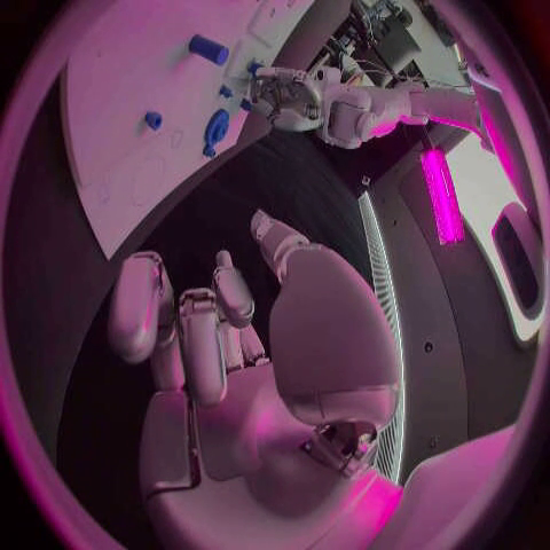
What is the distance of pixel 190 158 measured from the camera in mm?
226

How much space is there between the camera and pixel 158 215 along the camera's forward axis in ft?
0.794

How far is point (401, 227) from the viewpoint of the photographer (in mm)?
1616

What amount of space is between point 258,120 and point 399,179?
2.841 metres

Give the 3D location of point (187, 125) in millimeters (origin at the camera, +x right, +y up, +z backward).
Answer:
(-116, 168, -160)

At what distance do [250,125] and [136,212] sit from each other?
39.5 centimetres

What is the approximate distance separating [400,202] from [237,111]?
2.607 m

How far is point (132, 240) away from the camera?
19.2 centimetres

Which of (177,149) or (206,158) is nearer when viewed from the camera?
(177,149)

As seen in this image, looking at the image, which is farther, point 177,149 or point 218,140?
point 218,140

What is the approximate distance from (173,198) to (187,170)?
6.1cm

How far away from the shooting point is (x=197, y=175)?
12.15 inches

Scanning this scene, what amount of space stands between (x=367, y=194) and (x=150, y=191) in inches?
129.92

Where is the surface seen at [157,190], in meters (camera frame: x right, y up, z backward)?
(-0.173, 0.103, -0.188)

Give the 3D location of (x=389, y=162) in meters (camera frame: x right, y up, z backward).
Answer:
(2.282, 1.738, -2.161)

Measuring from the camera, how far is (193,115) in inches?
6.13

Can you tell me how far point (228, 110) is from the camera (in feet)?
0.752

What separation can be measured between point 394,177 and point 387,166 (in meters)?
0.321

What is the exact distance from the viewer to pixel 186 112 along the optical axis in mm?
141

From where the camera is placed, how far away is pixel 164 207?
248mm
